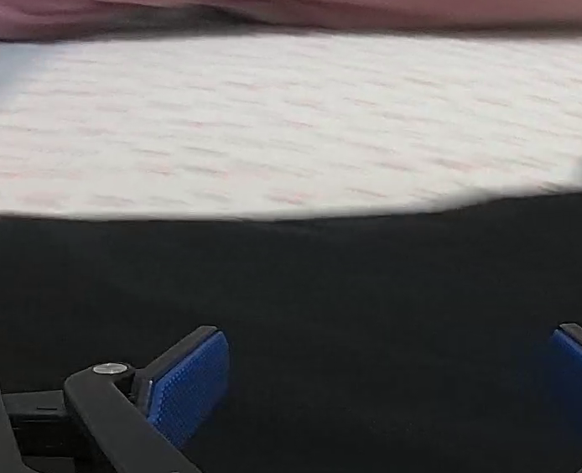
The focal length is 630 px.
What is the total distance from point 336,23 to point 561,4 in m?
0.250

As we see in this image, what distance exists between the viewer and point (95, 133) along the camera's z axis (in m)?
0.451

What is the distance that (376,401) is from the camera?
0.708 ft

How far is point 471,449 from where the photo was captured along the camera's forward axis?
0.643 feet

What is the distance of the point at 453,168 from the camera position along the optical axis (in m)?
0.380

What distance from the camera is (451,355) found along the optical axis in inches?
9.11

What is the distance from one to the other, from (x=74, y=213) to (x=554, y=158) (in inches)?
11.98

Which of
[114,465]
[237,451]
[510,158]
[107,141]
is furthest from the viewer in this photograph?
[107,141]

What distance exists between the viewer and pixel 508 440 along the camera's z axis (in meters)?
0.197

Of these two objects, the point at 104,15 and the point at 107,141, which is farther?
the point at 104,15

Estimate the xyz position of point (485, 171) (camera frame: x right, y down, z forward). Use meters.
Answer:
(0.120, -0.040, 0.374)

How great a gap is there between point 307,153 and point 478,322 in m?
0.198

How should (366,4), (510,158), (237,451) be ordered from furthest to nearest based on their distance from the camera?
(366,4), (510,158), (237,451)

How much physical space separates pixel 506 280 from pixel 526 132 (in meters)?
0.196

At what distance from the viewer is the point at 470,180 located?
0.367 m

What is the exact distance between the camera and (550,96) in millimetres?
473

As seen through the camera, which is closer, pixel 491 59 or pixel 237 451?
pixel 237 451

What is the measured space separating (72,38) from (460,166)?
1.572 feet

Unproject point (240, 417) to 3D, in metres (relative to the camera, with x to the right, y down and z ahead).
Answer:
(-0.019, 0.063, 0.213)

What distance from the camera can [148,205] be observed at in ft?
1.183

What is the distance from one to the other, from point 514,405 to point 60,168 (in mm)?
325

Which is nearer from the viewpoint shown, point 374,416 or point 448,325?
point 374,416

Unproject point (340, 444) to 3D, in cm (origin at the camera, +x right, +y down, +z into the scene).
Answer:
(1.5, 7.0, 20.1)
